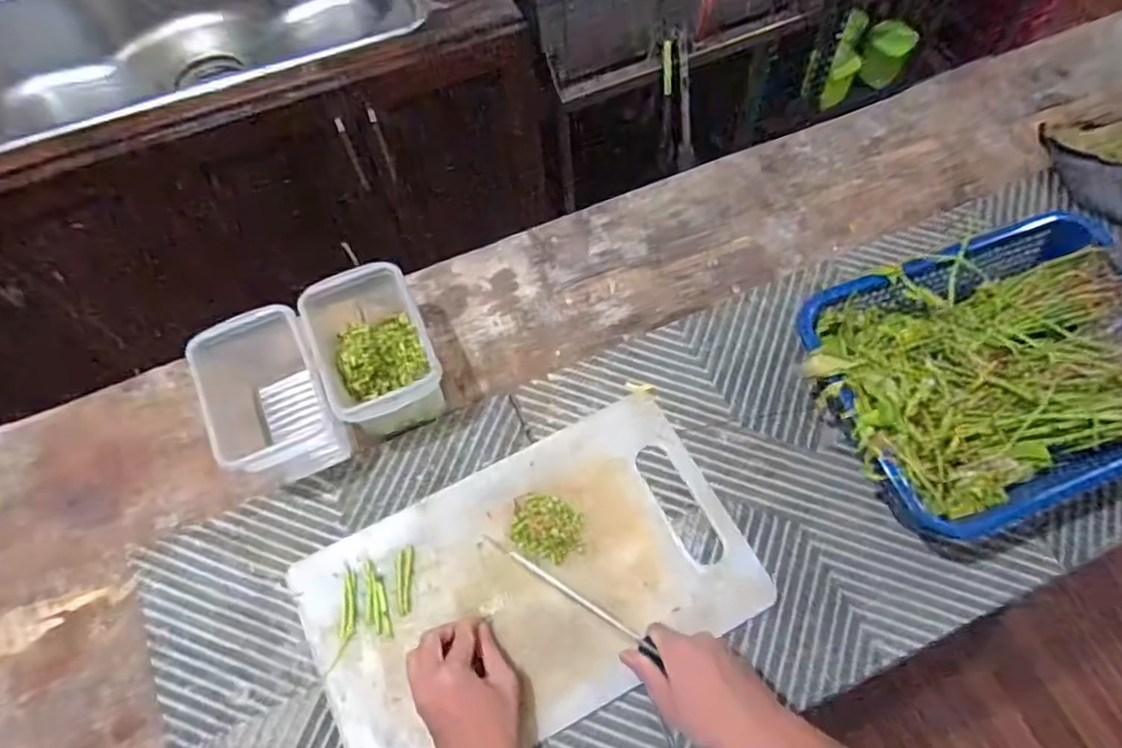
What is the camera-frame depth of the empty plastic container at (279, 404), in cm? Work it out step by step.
Edge pixels: (226, 320), (298, 479)
Real span across the line of sight ≈ 17.3 cm
Span in pixels = √((298 - 226)² + (479 - 320)²) = 175 px
Focal length ≈ 650 px
Distance from the camera = focal length × real span / span in pixels = 650 × 17.3 / 175 = 64.3 cm
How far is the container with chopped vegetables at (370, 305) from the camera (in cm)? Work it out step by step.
Edge pixels: (342, 272), (404, 431)
Real span across the line of sight ≈ 17.5 cm
Span in pixels = √((404 - 342)² + (431 - 272)²) = 171 px
Distance from the camera = focal length × real span / span in pixels = 650 × 17.5 / 171 = 66.5 cm
